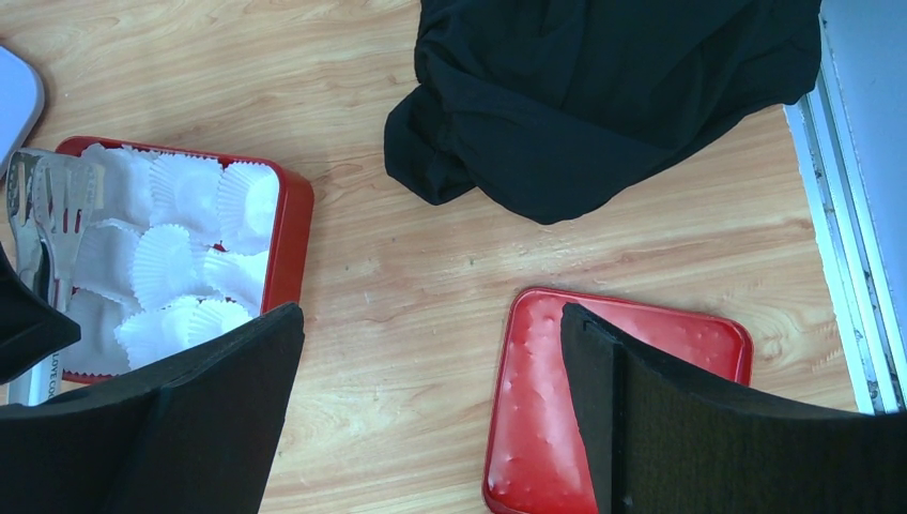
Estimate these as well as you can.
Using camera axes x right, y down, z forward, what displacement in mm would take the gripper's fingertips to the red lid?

(84, 113, 220)

